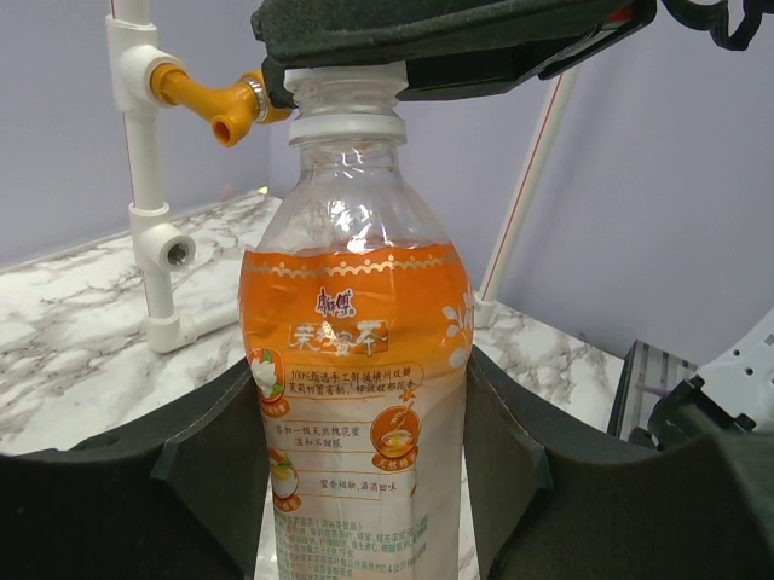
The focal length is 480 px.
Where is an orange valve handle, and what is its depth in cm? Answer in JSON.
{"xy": [232, 108], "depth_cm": 31.3}
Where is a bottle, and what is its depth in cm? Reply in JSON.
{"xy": [356, 296], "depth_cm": 10.3}
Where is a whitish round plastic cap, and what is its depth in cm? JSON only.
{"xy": [391, 75], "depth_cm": 11.0}
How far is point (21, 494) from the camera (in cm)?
4.8
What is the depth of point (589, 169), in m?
0.670
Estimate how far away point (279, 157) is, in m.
0.936
